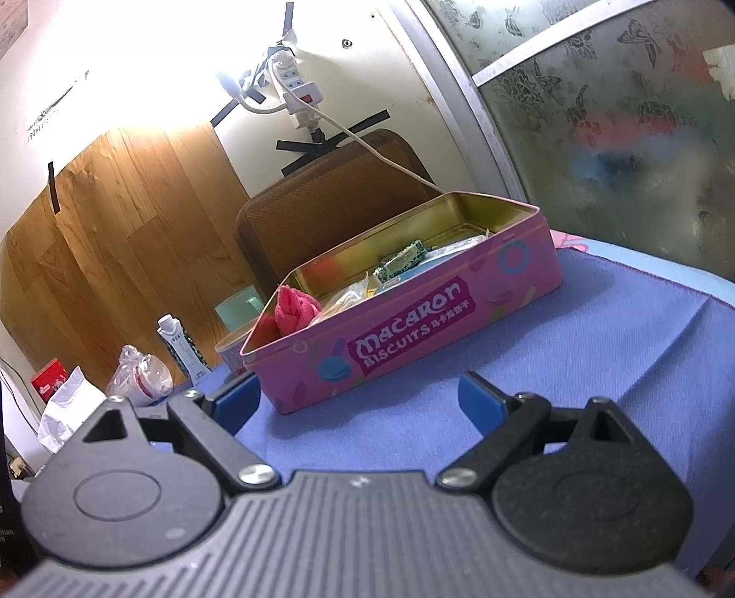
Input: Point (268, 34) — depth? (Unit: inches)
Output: Around 20.8 inches
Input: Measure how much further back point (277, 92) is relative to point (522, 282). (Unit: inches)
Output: Around 10.8 inches
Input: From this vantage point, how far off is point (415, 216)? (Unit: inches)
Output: Around 21.6 inches
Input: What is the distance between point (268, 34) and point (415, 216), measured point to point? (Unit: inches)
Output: Around 19.0 inches
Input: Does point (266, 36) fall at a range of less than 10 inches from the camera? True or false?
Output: False
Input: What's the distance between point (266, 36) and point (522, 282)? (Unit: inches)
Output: Around 25.9 inches
